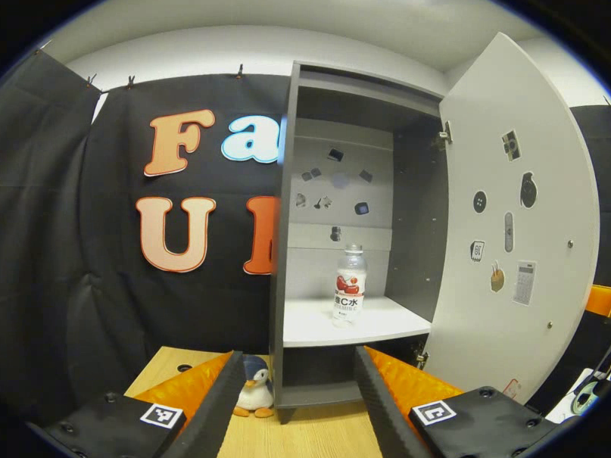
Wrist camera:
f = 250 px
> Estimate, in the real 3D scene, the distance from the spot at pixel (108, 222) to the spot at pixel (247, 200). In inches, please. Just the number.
23.1
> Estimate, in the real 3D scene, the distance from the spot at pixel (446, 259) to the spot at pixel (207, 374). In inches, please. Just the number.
20.0
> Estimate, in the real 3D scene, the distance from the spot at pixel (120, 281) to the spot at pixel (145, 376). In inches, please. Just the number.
17.8
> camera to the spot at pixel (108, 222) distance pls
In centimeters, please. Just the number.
73.5
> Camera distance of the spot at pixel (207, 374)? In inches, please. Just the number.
4.1
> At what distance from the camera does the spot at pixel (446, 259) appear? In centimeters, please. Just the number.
46.3
